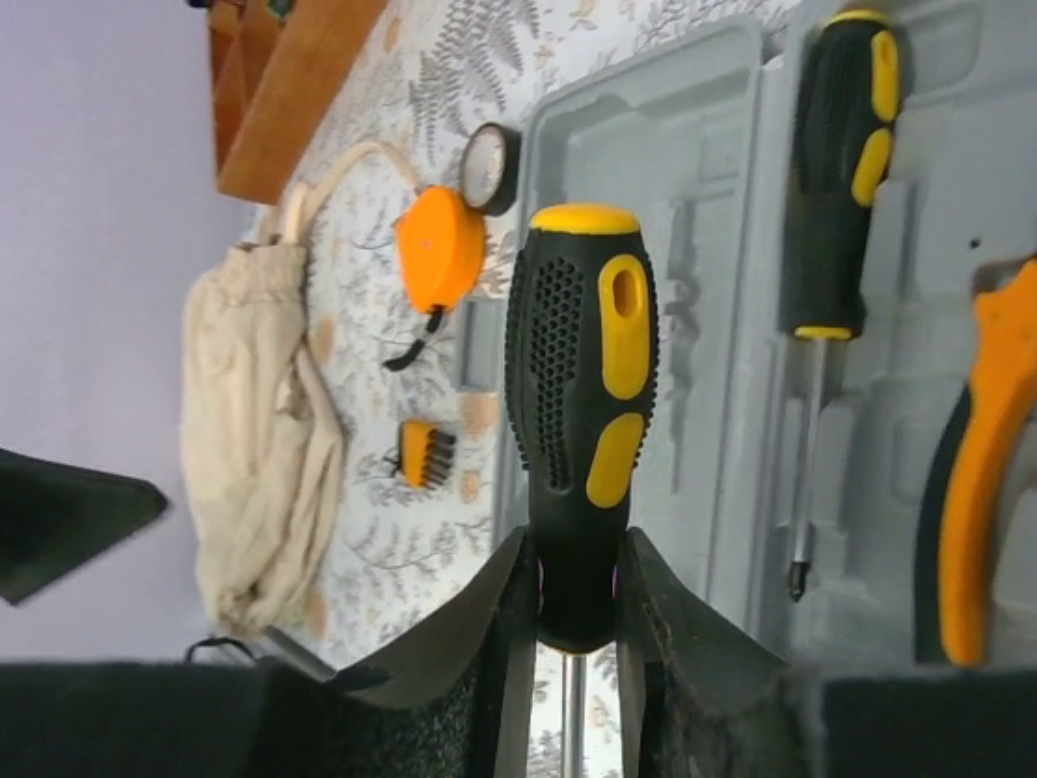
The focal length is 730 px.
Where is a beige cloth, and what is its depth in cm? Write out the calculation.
Location: (263, 438)
Endpoints: (210, 617), (315, 189)
Size in pixels = sqrt((315 - 210)**2 + (617 - 189)**2) = 441 px
True size ~ 34.3 cm
Distance from the camera = focal length * true size / size in pixels = 730 * 34.3 / 441 = 56.8 cm
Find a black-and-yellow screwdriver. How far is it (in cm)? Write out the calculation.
Location: (846, 116)
Endpoints: (785, 298), (864, 310)
Size in pixels = sqrt((864 - 785)**2 + (310 - 298)**2) = 80 px
True size ~ 2.2 cm
Distance from the camera = focal length * true size / size in pixels = 730 * 2.2 / 80 = 20.1 cm
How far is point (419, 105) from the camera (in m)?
0.429
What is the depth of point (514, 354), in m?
0.118
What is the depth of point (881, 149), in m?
0.185
